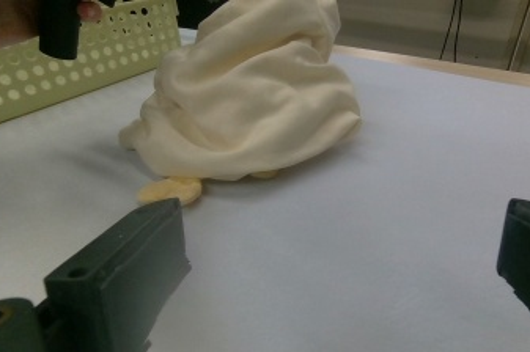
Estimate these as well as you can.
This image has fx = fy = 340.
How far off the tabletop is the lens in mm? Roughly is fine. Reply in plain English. The lens's height over the tabletop is 148 millimeters.
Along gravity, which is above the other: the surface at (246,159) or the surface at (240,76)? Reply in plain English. The one that's higher is the surface at (240,76).
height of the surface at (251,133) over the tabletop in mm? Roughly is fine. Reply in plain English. The surface at (251,133) is 35 millimeters above the tabletop.
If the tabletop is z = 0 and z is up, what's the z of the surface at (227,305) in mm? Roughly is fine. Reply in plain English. Relative to the tabletop, the height of the surface at (227,305) is 0 millimeters.
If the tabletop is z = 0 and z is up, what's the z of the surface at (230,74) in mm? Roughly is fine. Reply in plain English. The surface at (230,74) is 68 millimeters above the tabletop.
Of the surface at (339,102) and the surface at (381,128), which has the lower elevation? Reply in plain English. The one that's lower is the surface at (381,128).
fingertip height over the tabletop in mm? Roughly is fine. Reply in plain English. The tool tip's height over the tabletop is 72 millimeters.
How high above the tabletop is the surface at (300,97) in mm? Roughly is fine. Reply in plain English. Measured up from the tabletop, the surface at (300,97) is at 48 millimeters.
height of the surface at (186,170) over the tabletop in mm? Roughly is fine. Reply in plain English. Measured up from the tabletop, the surface at (186,170) is at 17 millimeters.
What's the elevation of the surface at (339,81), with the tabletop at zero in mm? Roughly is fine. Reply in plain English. Measured up from the tabletop, the surface at (339,81) is at 49 millimeters.
